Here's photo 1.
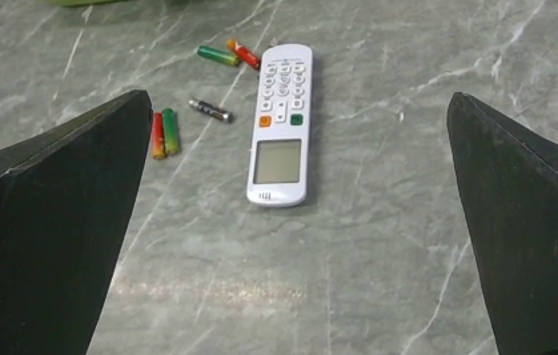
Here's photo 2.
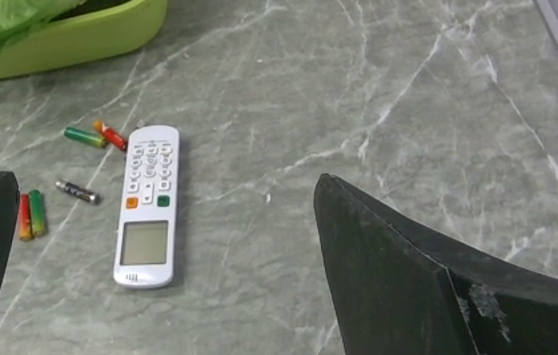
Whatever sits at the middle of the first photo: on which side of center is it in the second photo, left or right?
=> left
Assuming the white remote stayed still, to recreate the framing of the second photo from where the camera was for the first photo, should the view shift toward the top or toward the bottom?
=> toward the top
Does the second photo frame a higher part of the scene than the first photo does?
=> yes
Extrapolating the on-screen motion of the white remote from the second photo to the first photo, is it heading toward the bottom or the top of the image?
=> the top
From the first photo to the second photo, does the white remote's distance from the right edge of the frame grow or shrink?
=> grow
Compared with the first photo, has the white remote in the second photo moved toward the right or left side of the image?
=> left
